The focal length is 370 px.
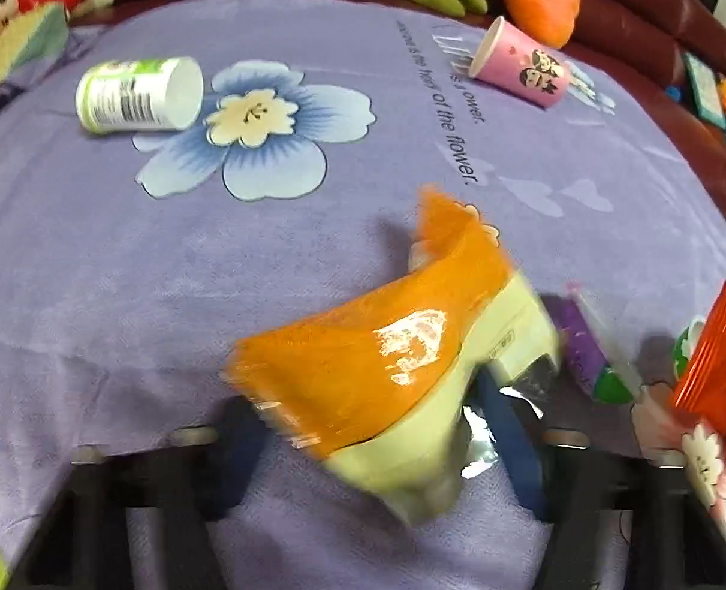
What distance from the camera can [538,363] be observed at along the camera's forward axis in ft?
0.432

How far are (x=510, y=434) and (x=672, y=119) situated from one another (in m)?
1.033

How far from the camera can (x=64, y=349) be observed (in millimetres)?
132

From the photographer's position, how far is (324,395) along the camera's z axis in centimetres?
9.1

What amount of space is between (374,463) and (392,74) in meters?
0.298

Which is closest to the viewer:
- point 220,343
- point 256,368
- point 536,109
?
point 256,368

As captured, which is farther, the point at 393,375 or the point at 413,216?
the point at 413,216

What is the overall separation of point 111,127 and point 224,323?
17.9 centimetres

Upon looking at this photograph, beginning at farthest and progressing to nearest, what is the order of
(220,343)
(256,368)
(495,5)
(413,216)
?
(495,5), (413,216), (220,343), (256,368)

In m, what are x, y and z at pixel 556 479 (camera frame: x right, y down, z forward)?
(0.042, 0.041, 0.066)

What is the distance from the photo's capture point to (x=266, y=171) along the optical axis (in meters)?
0.197

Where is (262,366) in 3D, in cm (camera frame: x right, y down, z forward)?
(-2.6, 1.9, 9.2)

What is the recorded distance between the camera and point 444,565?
0.111 m

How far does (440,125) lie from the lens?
246 mm

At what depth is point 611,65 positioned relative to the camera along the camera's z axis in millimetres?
710

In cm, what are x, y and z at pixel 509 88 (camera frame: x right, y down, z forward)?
(13.8, -19.5, 29.0)

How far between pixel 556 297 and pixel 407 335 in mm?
129

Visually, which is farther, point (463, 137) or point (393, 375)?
point (463, 137)

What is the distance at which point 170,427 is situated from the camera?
0.124 metres

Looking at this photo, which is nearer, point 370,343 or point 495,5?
point 370,343

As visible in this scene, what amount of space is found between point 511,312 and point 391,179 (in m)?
0.119

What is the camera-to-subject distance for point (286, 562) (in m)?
0.105
